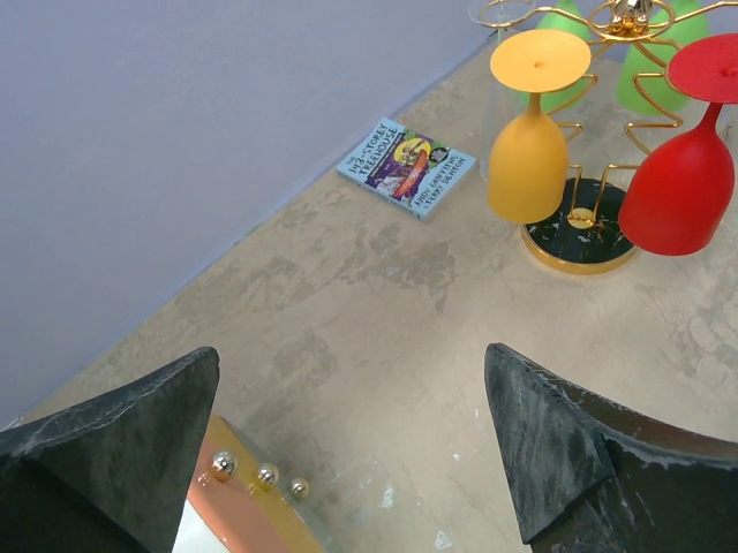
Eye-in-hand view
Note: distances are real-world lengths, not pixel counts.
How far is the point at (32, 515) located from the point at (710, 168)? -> around 17.5 inches
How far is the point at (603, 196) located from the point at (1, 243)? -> around 30.1 inches
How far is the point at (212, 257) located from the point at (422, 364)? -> around 15.4 inches
